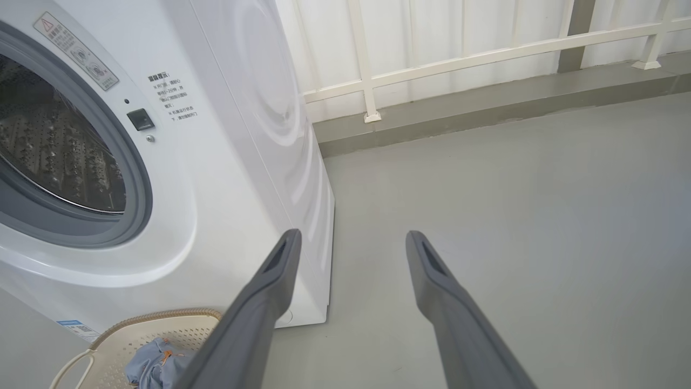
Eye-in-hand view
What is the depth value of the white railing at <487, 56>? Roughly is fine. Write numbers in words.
thirty-nine inches
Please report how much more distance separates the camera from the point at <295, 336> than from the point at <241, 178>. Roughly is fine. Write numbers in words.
eight inches
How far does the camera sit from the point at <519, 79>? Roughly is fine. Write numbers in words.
forty-five inches
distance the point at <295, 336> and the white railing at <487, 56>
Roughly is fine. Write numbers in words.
forty-four inches
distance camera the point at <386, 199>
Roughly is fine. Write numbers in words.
thirty-two inches
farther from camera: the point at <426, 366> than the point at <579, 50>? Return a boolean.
false
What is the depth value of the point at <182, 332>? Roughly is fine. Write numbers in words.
twenty inches
